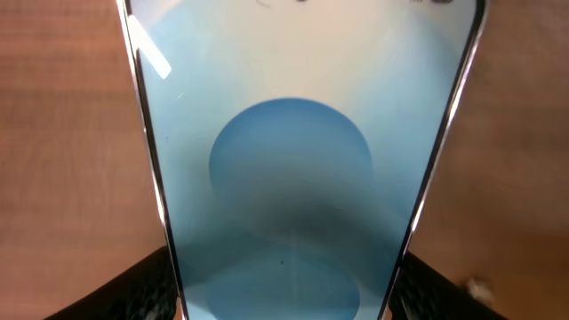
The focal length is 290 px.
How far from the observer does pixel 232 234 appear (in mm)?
82

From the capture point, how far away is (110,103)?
3.50 inches

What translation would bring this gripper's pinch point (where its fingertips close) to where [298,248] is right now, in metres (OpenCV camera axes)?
(0.005, -0.008, -0.011)

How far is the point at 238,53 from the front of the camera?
6.2cm

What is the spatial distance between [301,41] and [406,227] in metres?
0.06

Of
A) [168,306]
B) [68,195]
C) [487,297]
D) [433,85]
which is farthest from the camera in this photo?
[487,297]

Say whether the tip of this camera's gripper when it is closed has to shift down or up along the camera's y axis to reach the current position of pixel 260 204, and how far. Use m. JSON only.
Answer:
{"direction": "up", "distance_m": 0.022}

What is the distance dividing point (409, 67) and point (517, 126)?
0.05m

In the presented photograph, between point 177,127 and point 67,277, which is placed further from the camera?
point 67,277

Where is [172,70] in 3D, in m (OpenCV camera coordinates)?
(-0.025, -0.020, 0.064)

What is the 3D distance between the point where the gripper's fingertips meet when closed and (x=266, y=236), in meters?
0.02

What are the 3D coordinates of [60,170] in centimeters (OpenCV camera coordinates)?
(-8.4, 0.4, 10.6)

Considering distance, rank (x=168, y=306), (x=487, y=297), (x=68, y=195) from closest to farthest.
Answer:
(x=168, y=306) → (x=68, y=195) → (x=487, y=297)

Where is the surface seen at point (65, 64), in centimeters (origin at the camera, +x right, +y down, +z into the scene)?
(-6.4, -2.8, 8.3)

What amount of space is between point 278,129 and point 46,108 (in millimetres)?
79

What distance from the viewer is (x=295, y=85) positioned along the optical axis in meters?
0.07

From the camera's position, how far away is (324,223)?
0.08m

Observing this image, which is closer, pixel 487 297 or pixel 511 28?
pixel 511 28

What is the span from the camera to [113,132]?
0.313 feet

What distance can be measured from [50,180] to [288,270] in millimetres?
97

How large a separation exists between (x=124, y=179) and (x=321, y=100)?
0.08m

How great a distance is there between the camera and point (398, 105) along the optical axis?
0.218 feet

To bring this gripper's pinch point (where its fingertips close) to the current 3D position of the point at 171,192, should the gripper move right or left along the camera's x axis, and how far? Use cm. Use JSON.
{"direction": "left", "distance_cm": 3.0}

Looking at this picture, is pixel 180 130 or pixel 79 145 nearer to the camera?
pixel 180 130

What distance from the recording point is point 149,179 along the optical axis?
0.11 m

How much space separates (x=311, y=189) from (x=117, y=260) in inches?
4.47

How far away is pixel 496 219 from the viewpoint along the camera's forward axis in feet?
0.36
